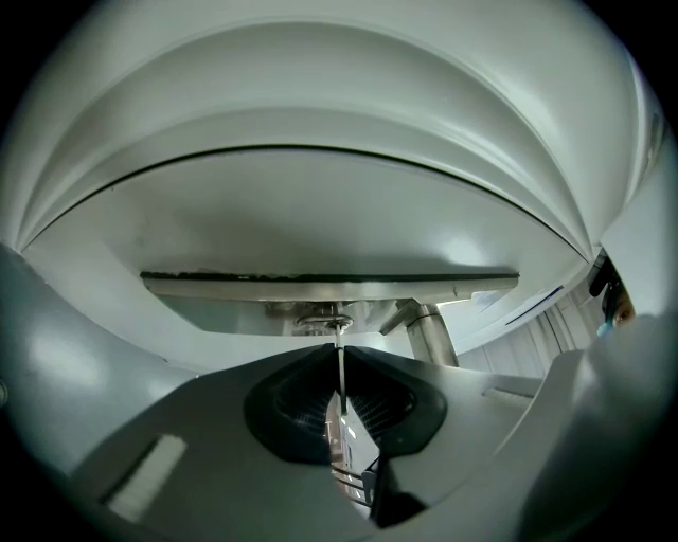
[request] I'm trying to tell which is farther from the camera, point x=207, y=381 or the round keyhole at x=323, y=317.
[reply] The round keyhole at x=323, y=317.
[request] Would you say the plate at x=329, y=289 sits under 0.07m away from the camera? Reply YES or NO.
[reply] NO.
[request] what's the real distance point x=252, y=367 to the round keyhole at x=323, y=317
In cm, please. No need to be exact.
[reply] About 6cm.
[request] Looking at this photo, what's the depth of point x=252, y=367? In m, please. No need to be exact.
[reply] About 0.07m.
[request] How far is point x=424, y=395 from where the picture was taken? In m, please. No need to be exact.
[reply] About 0.05m.
